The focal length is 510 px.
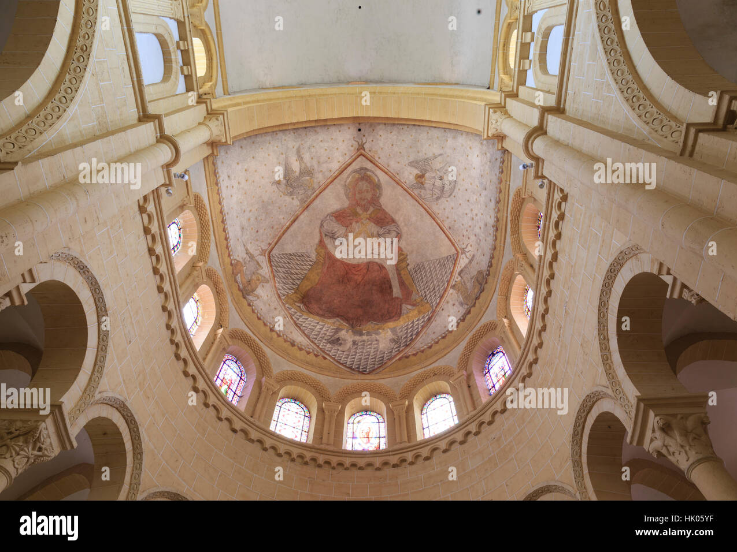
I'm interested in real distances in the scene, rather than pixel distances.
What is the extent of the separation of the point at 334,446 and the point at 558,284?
7781mm

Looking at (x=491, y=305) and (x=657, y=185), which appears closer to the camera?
(x=657, y=185)

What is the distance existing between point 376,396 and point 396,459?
298 cm

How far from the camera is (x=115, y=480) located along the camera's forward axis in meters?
8.65

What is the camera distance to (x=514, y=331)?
13.6m

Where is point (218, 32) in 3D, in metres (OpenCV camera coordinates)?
(-3.85, -6.28, 13.15)

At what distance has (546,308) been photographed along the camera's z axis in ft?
33.0

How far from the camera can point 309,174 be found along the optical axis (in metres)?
16.0

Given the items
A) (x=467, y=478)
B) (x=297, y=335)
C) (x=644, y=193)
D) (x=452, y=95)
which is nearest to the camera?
(x=644, y=193)

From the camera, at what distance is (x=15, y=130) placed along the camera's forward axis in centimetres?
614

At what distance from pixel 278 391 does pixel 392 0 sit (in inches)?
456

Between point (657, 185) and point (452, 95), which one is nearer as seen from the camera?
point (657, 185)

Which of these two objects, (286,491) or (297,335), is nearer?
(286,491)

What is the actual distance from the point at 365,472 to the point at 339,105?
10.0 meters

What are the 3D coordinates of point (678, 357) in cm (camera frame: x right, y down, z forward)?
(521, 137, 861)

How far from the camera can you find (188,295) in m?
12.5

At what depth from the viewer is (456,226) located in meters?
16.1

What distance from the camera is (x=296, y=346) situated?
16335mm

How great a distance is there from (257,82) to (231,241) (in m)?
4.62

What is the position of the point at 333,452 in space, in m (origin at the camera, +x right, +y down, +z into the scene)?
(-0.89, 4.54, 13.16)

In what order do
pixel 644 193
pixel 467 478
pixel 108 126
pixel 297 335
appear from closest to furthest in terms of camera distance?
1. pixel 644 193
2. pixel 108 126
3. pixel 467 478
4. pixel 297 335

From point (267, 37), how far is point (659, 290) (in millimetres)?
11849

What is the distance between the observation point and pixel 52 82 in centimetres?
699
